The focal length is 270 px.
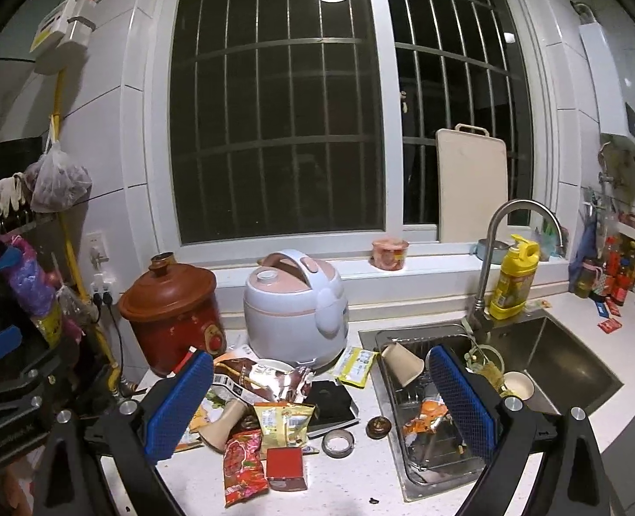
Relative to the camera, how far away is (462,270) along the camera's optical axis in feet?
2.231

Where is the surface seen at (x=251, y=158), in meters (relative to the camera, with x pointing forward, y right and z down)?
(0.841, -0.220, -0.337)

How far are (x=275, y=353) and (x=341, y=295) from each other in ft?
0.537

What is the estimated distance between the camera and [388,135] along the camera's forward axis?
648 millimetres

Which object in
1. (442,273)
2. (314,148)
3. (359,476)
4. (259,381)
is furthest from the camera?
(314,148)

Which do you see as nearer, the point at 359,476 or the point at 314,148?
the point at 359,476

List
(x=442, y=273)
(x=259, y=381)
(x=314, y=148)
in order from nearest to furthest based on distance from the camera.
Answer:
1. (x=259, y=381)
2. (x=442, y=273)
3. (x=314, y=148)

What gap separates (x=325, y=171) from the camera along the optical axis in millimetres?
871

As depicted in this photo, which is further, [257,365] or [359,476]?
[257,365]

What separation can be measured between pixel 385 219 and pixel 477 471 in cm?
64.5

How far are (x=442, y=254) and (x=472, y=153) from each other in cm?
35.3

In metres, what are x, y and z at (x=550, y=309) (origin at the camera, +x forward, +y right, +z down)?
(0.633, 0.780, 0.154)

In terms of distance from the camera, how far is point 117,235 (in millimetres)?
599

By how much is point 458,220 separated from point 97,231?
1.100 m

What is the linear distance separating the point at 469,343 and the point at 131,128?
3.561ft

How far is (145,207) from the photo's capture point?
2.180 feet

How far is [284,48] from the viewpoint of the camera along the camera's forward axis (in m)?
0.707

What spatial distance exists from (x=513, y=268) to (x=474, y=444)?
0.691 metres

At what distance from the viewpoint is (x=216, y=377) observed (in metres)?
0.399

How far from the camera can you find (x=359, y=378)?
0.484 meters

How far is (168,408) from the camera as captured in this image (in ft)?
0.213

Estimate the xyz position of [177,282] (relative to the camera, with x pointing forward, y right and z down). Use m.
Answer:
(0.485, -0.280, 0.045)
